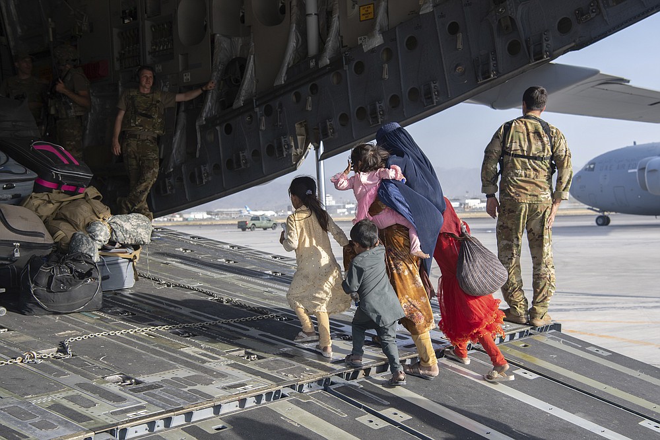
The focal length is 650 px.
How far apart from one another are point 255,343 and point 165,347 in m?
0.58

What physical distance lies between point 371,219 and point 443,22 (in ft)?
9.39

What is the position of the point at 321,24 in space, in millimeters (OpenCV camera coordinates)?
(-88, -2085, 6941)

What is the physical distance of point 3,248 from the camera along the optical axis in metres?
4.84

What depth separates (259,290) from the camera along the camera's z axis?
19.7 ft

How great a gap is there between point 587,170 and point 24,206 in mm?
25213

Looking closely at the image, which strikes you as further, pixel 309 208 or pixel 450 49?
pixel 450 49

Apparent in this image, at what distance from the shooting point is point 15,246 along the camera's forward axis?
489cm

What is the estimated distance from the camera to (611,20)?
16.8 feet

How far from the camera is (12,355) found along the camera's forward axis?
375 cm

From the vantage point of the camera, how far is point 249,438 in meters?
2.89

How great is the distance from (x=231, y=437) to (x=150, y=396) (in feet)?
1.81

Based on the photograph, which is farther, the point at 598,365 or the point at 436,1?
the point at 436,1

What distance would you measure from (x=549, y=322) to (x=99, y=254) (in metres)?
3.71

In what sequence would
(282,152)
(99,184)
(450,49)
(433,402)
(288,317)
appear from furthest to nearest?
1. (99,184)
2. (282,152)
3. (450,49)
4. (288,317)
5. (433,402)

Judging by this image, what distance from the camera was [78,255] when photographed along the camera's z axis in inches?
192

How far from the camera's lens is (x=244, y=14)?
7578 mm

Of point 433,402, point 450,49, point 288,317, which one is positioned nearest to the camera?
point 433,402

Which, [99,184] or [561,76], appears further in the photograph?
[99,184]

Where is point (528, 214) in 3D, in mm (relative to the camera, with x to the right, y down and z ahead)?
(1449, -41, 4746)

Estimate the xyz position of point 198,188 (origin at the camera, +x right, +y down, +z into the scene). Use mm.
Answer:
(-1628, -388, 8055)

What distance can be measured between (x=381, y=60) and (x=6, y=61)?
19.4 ft

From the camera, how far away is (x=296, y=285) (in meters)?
4.14
